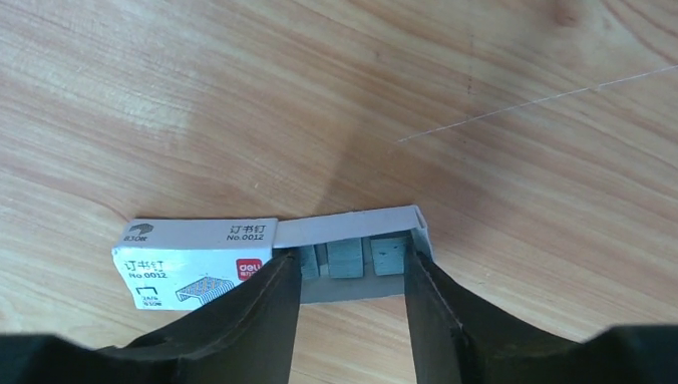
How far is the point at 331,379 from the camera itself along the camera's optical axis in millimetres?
201

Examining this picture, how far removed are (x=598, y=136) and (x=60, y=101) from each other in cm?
16.2

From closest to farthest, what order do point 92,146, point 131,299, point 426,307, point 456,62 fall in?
point 426,307 → point 456,62 → point 92,146 → point 131,299

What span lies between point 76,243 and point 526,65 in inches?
6.49

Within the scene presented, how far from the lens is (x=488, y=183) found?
0.139 metres

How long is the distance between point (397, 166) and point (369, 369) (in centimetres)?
10.7

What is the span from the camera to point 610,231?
146mm

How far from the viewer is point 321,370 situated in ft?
0.647

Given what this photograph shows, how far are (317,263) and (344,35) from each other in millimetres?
79

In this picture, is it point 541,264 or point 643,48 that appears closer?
point 643,48

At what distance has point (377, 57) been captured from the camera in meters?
0.119

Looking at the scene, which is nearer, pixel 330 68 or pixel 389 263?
pixel 330 68

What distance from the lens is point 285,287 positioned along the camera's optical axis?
0.346ft

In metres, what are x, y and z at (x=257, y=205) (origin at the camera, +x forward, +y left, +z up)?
(0.148, 0.028, -0.005)

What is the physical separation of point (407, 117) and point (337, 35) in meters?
0.031

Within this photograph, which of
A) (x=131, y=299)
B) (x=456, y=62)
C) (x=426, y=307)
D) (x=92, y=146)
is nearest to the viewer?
(x=426, y=307)

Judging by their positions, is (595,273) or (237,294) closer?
(237,294)

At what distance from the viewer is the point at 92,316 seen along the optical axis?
18.4 centimetres

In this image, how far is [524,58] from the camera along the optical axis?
0.117 metres

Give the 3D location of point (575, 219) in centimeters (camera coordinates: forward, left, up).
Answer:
(14.4, -8.1, -0.9)

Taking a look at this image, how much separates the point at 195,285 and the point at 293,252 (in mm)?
39

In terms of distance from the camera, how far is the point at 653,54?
0.374 feet

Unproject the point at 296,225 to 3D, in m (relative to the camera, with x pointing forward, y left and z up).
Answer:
(0.149, 0.015, -0.012)
